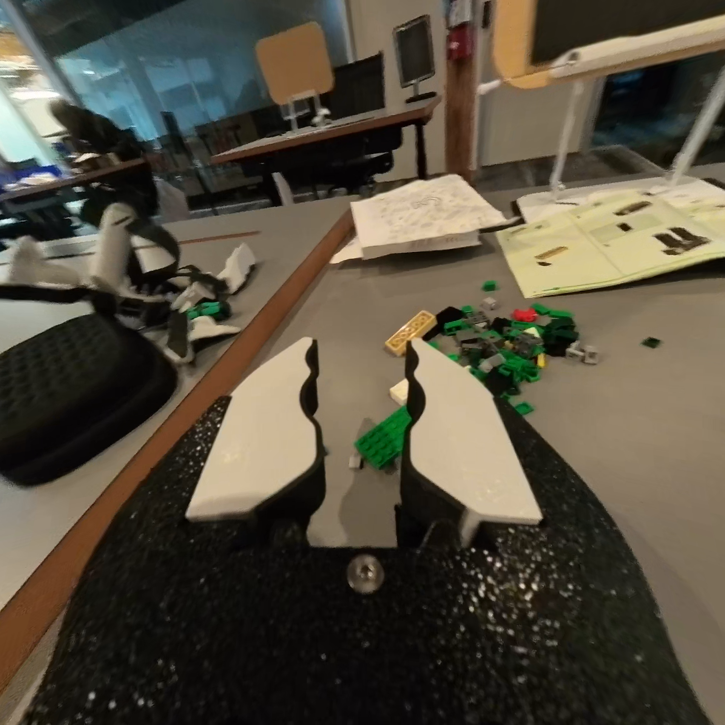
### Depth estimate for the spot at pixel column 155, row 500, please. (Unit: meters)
0.064

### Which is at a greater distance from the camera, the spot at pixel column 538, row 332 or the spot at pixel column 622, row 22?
spot at pixel column 622, row 22

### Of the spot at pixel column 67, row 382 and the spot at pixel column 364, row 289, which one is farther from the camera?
spot at pixel column 364, row 289

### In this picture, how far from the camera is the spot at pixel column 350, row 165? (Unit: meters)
2.122

